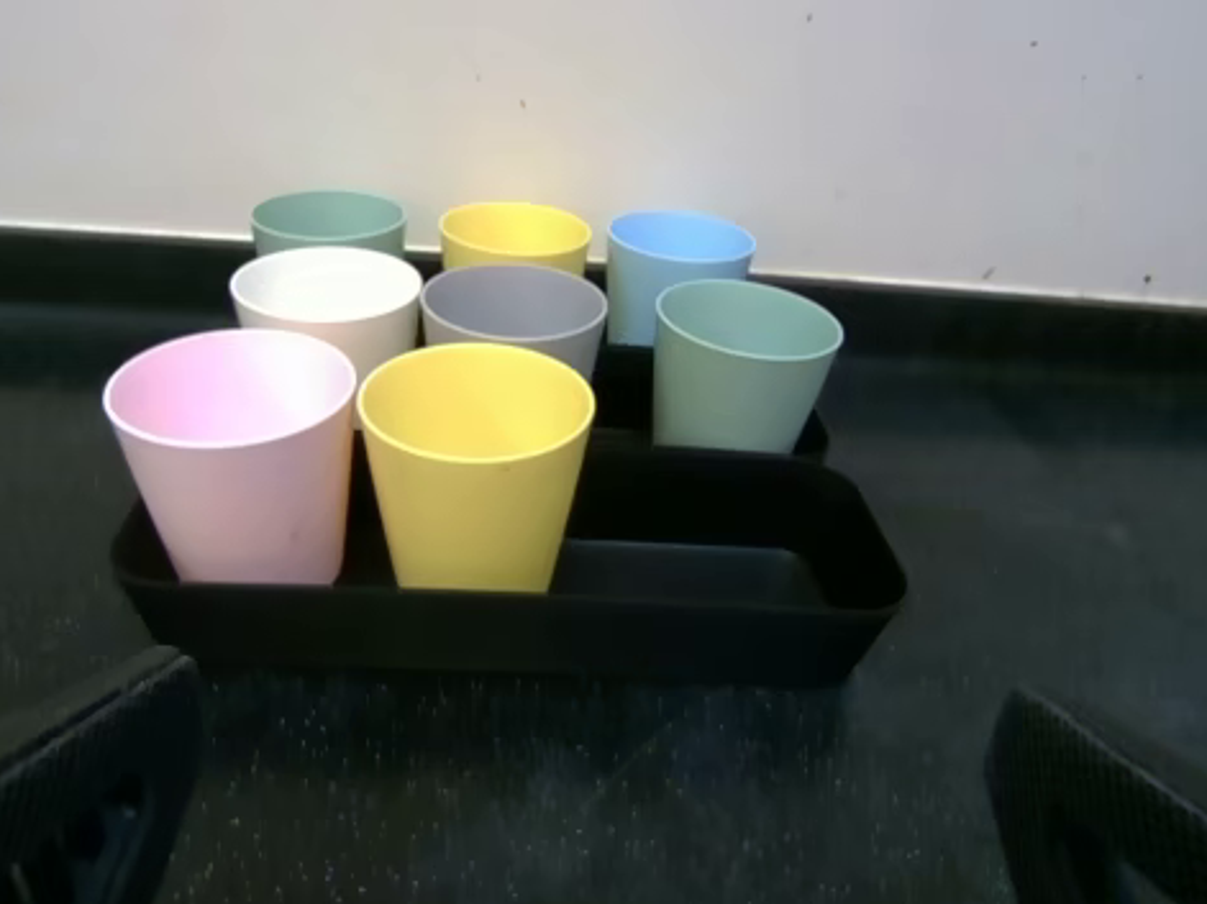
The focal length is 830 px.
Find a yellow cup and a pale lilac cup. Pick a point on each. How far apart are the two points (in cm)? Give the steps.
Yellow cup: at (477, 408), depth ≈ 29.6 cm
Pale lilac cup: at (226, 400), depth ≈ 28.9 cm
Gap across the image ≈ 8.7 cm
Depth gap = 29.6 - 28.9 = 0.7 cm
Total distance = √(gap across the image² + depth gap²) = √(8.7² + 0.7²) = 8.7 cm
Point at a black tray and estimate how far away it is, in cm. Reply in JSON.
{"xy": [729, 574], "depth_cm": 33.4}
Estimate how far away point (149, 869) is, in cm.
9.6
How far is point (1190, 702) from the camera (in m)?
0.297
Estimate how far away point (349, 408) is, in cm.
26.4
